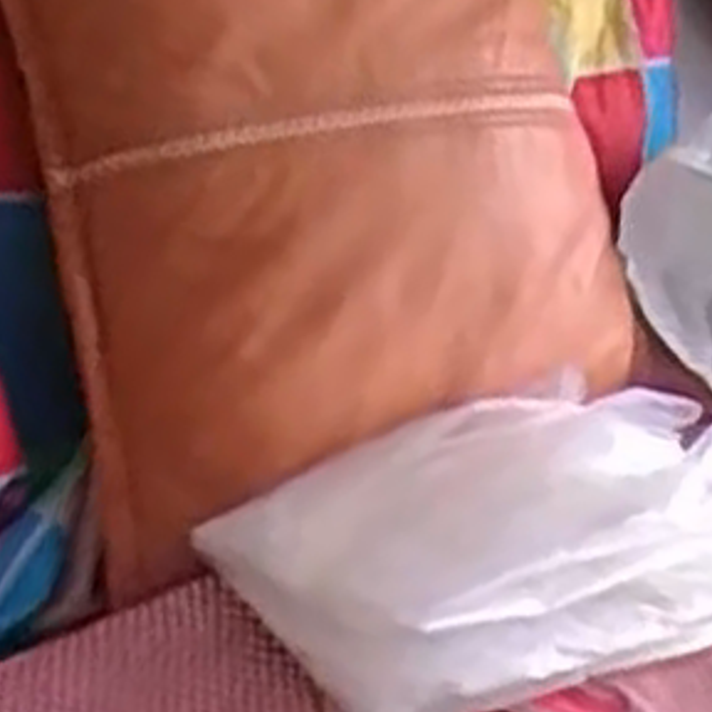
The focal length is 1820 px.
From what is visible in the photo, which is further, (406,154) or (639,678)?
(406,154)

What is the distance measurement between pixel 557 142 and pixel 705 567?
0.848ft

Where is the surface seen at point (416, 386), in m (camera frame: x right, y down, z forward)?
(0.029, 0.015, 0.893)

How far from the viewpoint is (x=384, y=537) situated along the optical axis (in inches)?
30.33

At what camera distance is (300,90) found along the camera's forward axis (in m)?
0.847

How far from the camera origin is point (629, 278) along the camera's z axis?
1020mm

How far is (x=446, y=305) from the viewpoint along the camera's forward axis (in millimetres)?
901

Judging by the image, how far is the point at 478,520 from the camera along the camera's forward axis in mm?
790

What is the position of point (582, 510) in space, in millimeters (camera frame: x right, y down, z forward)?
(98, 67, 792)

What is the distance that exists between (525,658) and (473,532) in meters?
0.058

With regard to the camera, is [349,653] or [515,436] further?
[515,436]

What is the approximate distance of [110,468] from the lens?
2.691 ft

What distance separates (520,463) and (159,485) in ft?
0.542

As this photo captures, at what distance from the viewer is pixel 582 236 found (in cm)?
97.5

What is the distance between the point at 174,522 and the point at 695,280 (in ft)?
1.466

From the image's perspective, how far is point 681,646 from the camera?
2.694 ft

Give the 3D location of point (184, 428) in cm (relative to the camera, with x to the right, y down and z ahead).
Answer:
(-7.5, 3.2, 79.4)

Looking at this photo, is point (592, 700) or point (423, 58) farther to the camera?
point (423, 58)

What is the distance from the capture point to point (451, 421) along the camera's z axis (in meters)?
0.869

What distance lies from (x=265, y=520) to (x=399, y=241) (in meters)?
0.174

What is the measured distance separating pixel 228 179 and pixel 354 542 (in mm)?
186
